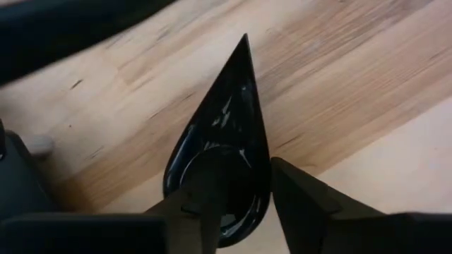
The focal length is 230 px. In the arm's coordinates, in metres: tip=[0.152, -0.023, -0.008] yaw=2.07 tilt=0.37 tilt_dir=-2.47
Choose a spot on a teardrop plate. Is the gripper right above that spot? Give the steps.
Teardrop plate: pixel (229, 134)
Where the gripper would land: (248, 169)
Error right in the picture ≈ -0.009 m
Error up in the picture ≈ 0.016 m
Picture right, in the arm's axes = (cos(yaw), sin(yaw)) = (cos(2.07), sin(2.07)) = (-0.479, 0.878)
Picture up, in the arm's axes = (-sin(yaw), cos(yaw)) = (-0.878, -0.479)
Move = error right × picture right + error up × picture up = -0.009 × (-0.479, 0.878) + 0.016 × (-0.878, -0.479) = (-0.010, -0.016) m
New position = tip + move = (0.152, -0.023) + (-0.010, -0.016) = (0.142, -0.039) m
Length of the move = √((-0.010)² + (-0.016)²) = 0.019 m
Lined up (within 0.02 m)? 0.019 < 0.02, so yes
